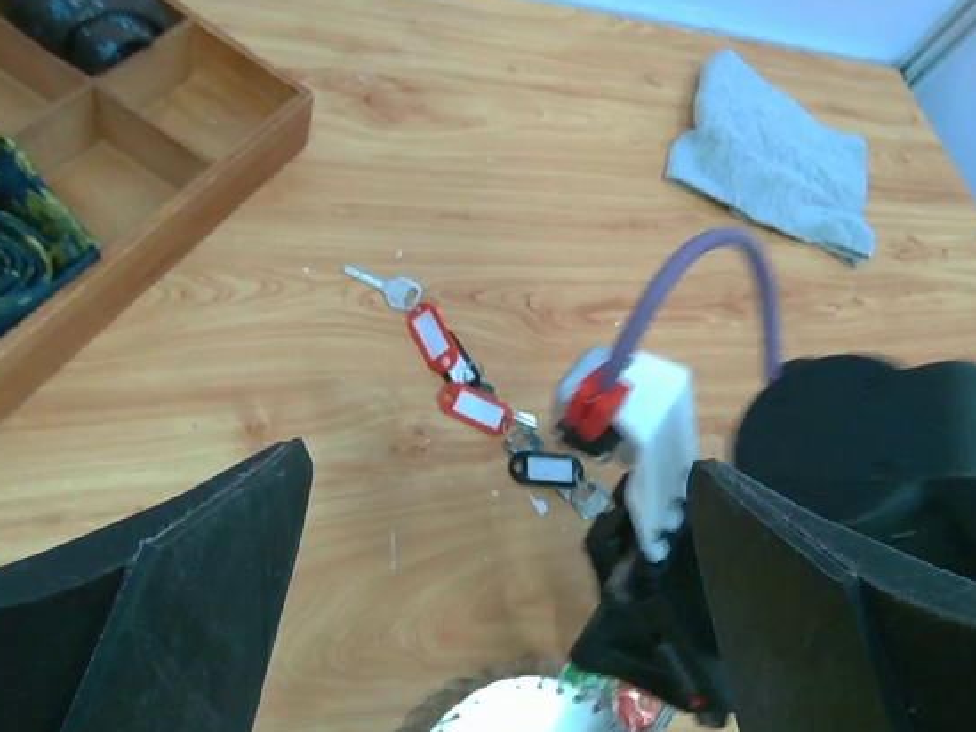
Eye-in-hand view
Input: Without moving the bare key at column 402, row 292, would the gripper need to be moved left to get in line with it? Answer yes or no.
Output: Yes
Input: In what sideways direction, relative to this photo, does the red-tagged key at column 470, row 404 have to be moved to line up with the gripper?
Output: right
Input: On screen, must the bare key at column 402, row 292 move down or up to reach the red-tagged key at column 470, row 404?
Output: down
